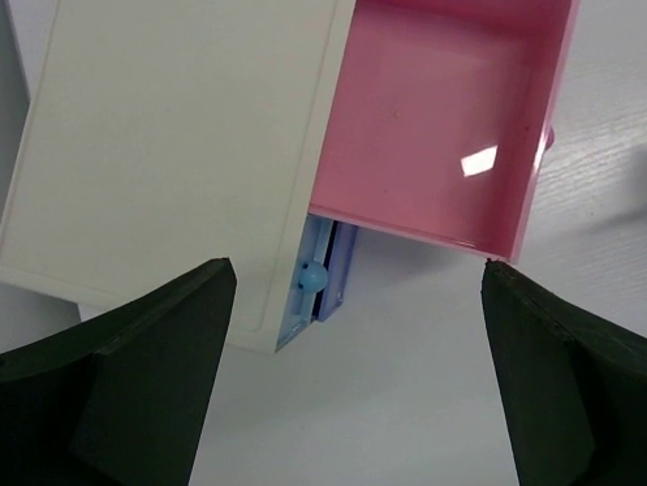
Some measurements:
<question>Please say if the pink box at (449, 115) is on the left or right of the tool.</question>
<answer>right</answer>
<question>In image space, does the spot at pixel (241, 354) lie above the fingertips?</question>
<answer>no</answer>
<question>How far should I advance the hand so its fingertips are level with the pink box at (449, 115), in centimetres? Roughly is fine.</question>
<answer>18 cm</answer>
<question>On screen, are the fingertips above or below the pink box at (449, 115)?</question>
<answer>below</answer>
